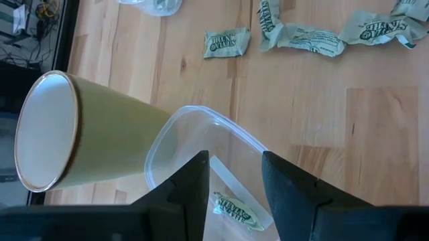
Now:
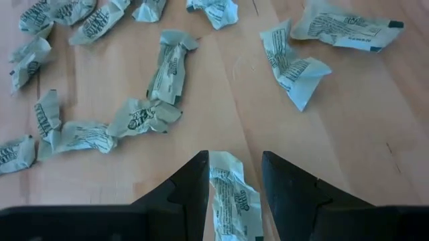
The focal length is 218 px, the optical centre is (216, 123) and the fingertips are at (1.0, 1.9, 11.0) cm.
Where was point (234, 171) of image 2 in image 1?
out of view
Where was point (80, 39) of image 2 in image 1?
out of view
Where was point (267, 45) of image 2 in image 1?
out of view
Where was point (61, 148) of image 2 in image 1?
[282, 44]
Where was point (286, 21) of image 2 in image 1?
out of view
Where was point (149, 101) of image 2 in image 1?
[389, 15]
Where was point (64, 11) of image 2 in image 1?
out of view
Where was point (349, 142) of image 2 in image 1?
out of view
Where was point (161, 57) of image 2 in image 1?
out of view
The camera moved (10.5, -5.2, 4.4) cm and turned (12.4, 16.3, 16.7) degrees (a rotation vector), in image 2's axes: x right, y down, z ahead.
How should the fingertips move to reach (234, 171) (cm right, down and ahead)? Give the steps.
Same point in image 1: out of view, so can't triangulate
Depth ≈ 12.9 cm
Right of the camera = (x - centre x) * depth / focal length = (234 - 216) * 12.9 / 218 = 1.1 cm
Down from the camera = (y - centre y) * depth / focal length = (171 - 123) * 12.9 / 218 = 2.8 cm
From the fingertips = (right, down, depth) - fingertips = (1.1, 2.8, 12.9) - (1.0, 1.9, 11.0) = (0.1, 0.9, 1.9) cm
Would closing now pinch that exact spot? no
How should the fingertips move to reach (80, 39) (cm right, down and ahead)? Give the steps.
Same point in image 1: out of view, so can't triangulate
Depth ≈ 19.2 cm
Right of the camera ≈ -12.1 cm
Down from the camera ≈ -7.5 cm
From the fingertips = (right, down, depth) - fingertips = (-12.1, -7.5, 19.2) - (1.0, 1.9, 11.0) = (-13.1, -9.4, 8.2) cm
Would closing now pinch that exact spot? no
